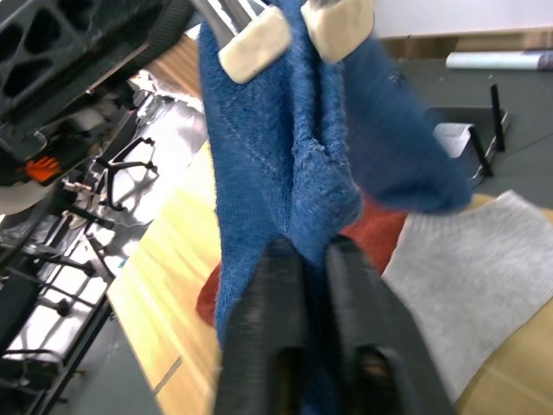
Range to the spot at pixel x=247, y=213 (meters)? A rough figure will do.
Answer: approximately 0.11 meters
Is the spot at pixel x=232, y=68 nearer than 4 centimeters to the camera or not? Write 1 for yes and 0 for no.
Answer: 0
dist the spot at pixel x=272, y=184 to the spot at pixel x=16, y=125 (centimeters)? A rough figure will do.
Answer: approximately 9 centimeters
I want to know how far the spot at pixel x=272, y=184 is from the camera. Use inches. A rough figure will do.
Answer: approximately 4 inches
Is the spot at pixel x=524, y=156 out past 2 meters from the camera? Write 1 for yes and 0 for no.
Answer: 0
